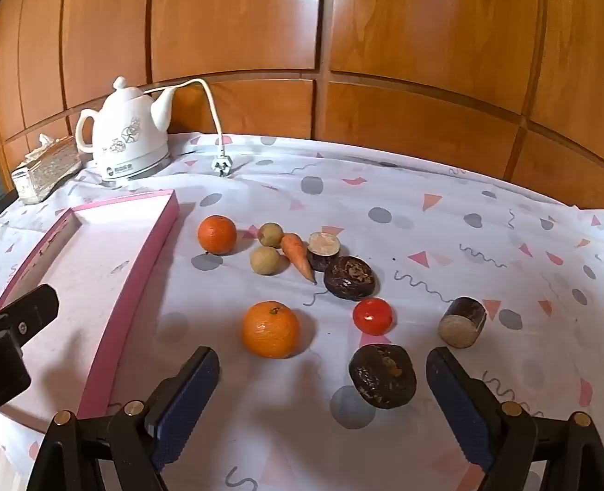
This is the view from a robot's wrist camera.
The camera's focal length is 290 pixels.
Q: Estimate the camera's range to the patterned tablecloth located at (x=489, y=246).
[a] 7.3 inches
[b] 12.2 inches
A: b
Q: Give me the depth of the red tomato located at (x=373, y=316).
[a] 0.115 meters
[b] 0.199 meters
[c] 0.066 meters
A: b
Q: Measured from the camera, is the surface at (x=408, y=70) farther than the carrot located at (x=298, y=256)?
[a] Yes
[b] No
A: a
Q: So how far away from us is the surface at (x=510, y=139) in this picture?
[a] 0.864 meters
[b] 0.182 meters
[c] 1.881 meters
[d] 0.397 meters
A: d
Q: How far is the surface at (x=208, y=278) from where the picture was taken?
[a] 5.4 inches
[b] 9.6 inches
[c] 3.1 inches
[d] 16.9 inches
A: b
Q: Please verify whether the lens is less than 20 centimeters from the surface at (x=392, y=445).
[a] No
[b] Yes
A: b
